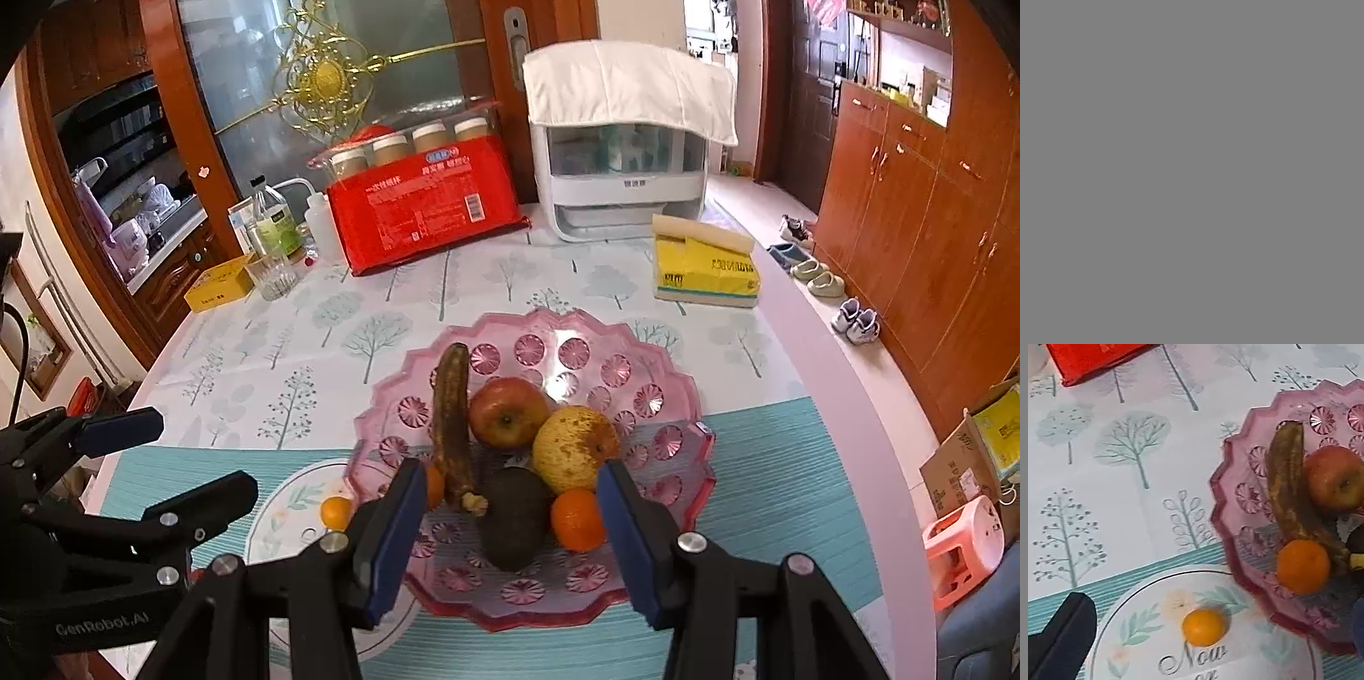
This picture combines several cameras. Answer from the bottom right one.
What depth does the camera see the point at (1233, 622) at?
311 mm
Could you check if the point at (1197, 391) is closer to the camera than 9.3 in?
nope
